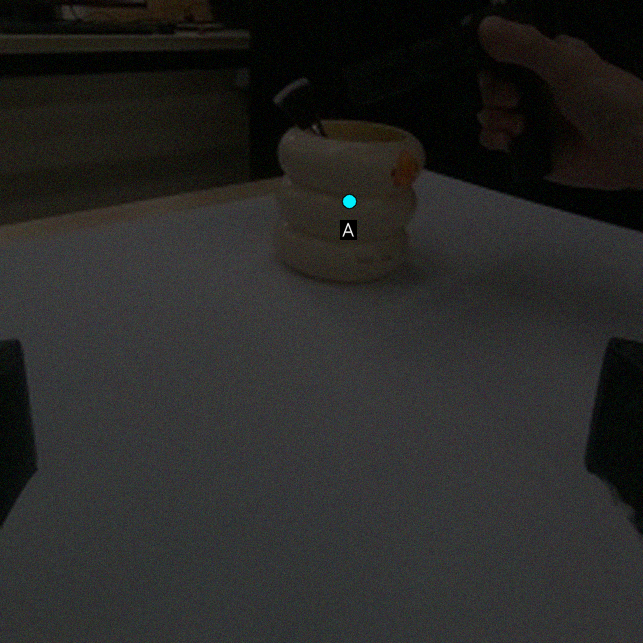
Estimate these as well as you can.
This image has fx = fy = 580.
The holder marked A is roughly ten centimetres across.
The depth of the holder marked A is thirty-nine centimetres.
